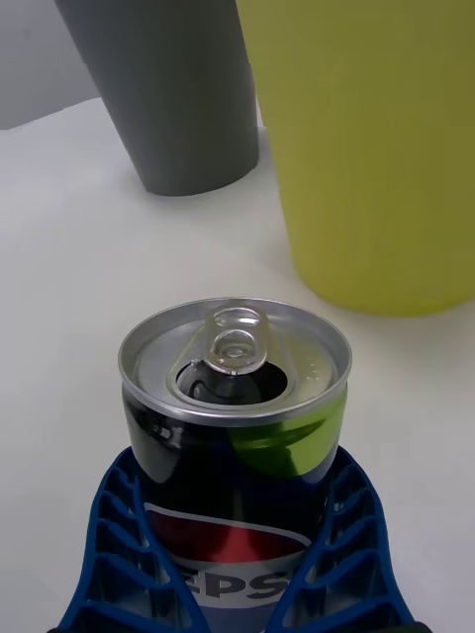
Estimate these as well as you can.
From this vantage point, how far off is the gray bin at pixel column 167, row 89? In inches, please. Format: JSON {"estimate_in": 14.4}
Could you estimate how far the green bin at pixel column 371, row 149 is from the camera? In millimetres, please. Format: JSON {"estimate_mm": 180}
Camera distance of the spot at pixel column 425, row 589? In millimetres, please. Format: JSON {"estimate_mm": 157}
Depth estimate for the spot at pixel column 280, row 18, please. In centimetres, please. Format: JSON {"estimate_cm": 16.0}
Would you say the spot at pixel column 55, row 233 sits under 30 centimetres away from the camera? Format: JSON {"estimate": false}
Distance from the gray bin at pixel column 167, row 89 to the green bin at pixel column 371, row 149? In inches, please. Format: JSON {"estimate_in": 10.4}
